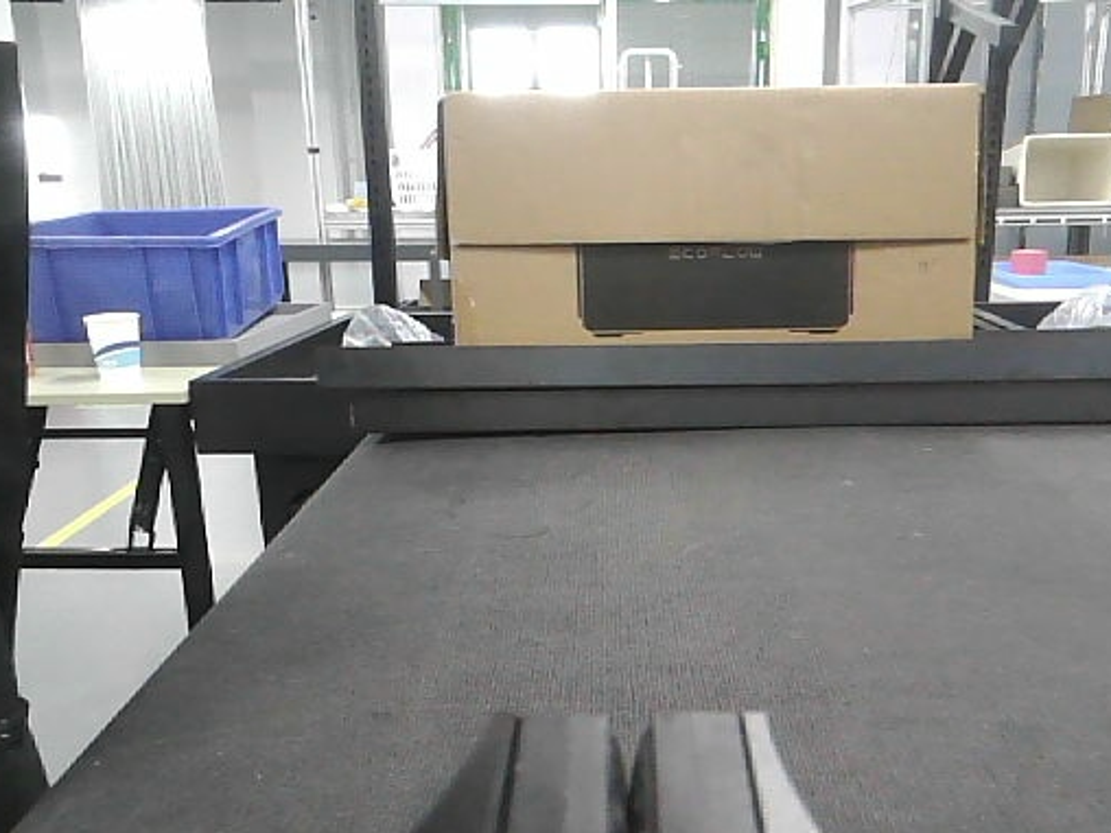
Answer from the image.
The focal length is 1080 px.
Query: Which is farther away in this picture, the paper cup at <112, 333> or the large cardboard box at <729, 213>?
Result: the paper cup
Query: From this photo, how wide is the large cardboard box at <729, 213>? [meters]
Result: 0.227 m
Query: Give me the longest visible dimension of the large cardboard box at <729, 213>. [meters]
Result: 0.464 m
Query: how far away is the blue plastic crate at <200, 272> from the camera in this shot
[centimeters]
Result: 152.9 cm
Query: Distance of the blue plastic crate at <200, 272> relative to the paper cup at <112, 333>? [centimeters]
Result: 15.2 cm
